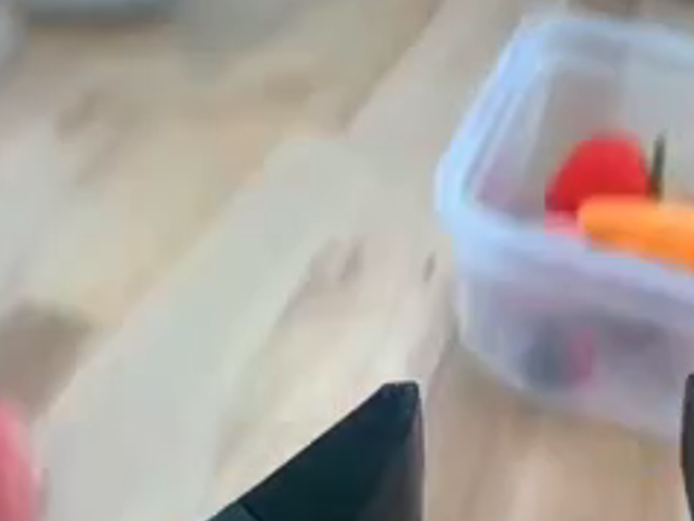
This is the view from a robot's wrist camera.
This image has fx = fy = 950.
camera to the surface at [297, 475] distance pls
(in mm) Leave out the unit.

81

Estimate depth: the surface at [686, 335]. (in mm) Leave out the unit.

237

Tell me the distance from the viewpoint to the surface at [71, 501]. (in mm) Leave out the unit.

243

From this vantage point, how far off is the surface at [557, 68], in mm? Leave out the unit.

360

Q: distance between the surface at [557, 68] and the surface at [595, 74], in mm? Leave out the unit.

15

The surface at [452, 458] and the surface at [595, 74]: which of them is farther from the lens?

surface at [595, 74]

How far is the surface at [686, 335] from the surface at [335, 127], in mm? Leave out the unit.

216

